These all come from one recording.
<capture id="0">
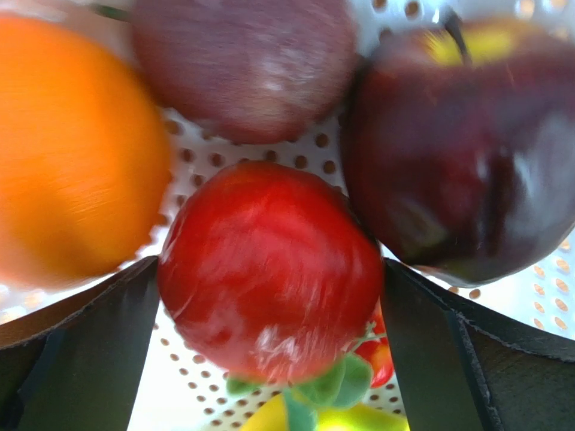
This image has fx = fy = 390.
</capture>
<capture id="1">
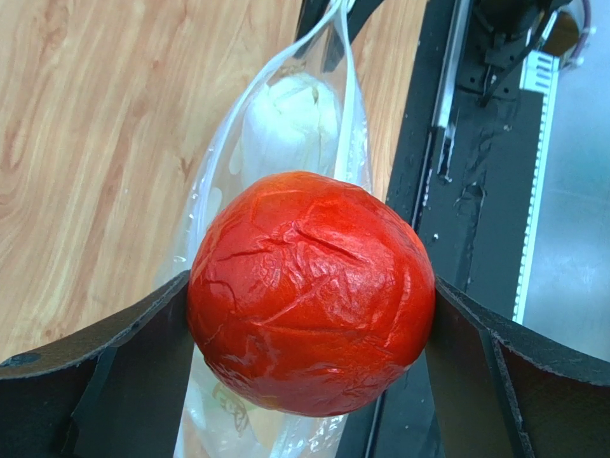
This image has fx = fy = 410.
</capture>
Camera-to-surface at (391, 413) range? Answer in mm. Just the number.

397

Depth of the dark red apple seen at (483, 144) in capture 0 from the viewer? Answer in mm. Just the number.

87

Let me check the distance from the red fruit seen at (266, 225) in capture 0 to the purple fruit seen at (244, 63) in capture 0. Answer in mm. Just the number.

44

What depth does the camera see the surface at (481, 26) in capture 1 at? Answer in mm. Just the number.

458

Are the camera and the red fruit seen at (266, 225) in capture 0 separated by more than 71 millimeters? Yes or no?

Yes

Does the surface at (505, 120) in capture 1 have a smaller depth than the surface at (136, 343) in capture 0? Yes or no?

No

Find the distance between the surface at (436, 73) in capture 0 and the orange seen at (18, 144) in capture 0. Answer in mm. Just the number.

102

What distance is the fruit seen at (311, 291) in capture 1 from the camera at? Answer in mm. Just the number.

106

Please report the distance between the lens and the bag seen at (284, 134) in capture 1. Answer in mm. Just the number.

212

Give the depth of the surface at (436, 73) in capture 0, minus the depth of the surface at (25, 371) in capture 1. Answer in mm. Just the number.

31

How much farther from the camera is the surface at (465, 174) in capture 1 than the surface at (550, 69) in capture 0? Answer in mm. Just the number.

352

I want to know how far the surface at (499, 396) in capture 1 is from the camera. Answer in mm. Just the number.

82

